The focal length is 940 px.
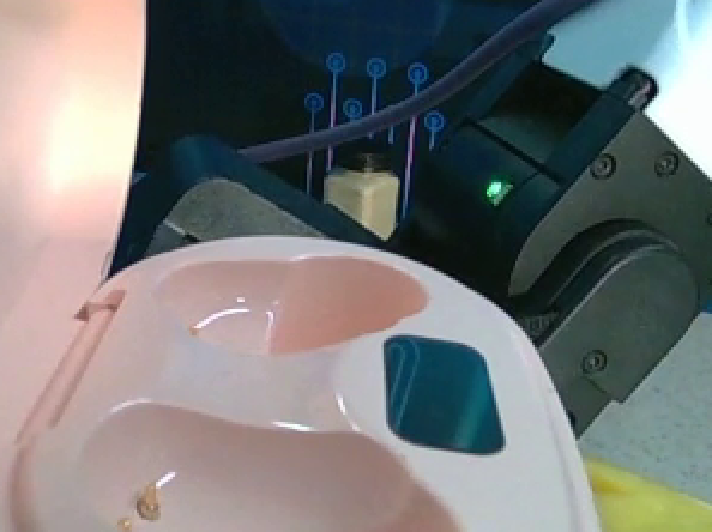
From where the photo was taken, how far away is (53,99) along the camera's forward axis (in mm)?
81

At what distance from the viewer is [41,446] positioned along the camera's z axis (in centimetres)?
6.3

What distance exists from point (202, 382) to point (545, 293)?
16.6cm

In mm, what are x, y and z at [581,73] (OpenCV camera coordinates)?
(59, -51, 247)

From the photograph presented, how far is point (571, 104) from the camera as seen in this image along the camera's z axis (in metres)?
0.248

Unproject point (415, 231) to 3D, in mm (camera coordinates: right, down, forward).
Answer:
(17, -11, 279)

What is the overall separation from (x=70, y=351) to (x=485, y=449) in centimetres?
3.4

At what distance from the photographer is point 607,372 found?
23.1 centimetres

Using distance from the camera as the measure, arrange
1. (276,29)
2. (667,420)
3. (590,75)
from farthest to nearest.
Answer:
(276,29), (667,420), (590,75)

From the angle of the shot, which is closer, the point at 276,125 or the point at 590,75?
the point at 590,75

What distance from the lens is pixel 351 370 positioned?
2.93 inches

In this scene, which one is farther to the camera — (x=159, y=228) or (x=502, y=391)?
(x=159, y=228)

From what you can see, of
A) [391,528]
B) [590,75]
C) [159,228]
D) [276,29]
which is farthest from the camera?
[276,29]

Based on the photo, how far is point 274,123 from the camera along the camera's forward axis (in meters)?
0.847

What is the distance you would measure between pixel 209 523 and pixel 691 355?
2.021 feet

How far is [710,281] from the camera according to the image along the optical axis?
24.5cm

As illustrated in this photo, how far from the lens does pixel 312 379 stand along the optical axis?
0.239 feet

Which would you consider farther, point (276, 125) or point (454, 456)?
point (276, 125)

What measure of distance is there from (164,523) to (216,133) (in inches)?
32.54

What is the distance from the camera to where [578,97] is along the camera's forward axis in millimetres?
246

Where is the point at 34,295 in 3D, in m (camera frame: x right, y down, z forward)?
(-0.028, 0.003, 0.081)
